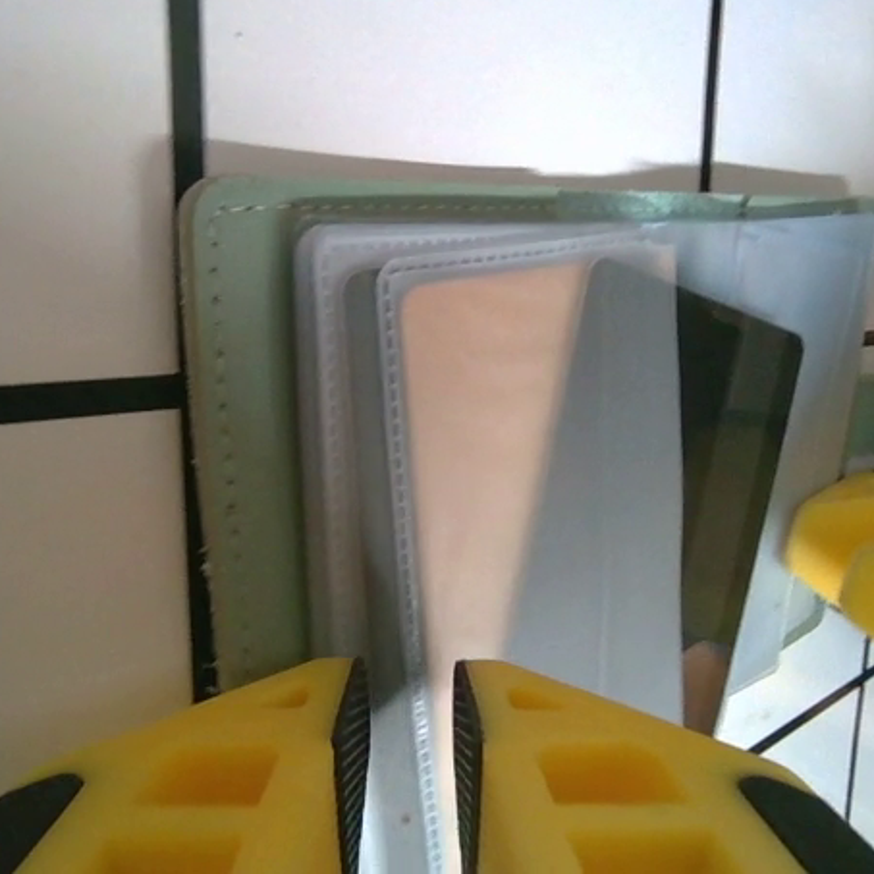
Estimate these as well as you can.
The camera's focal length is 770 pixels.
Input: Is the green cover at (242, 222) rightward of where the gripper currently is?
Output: No
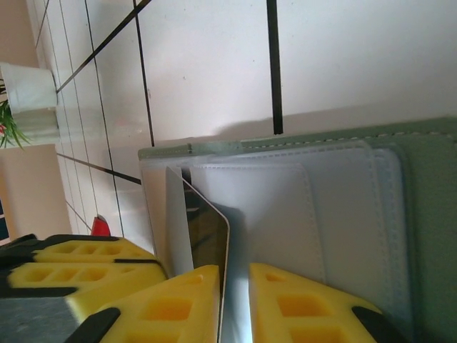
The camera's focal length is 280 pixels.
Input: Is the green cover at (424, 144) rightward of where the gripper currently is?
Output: Yes
